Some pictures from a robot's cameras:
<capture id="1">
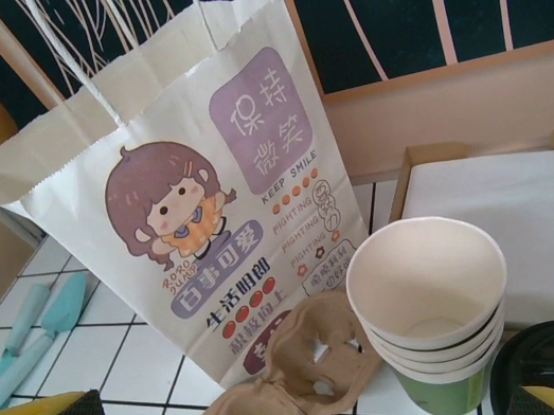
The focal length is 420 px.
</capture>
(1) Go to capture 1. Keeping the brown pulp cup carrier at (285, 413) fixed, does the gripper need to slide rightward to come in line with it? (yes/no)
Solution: no
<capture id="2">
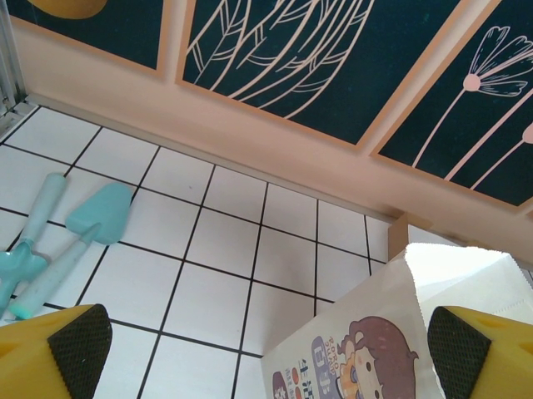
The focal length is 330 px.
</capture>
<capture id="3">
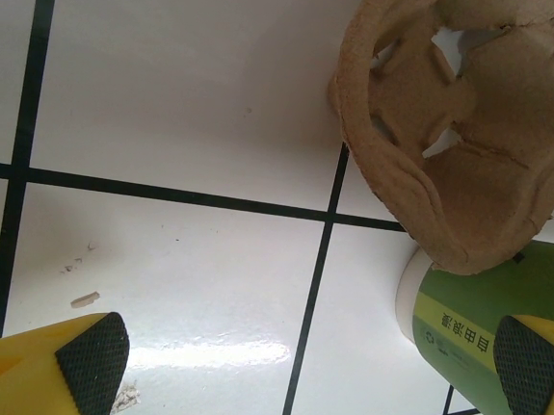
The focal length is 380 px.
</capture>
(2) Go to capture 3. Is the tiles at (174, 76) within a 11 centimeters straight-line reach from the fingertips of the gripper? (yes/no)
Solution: yes
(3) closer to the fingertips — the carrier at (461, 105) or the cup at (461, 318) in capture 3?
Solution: the cup
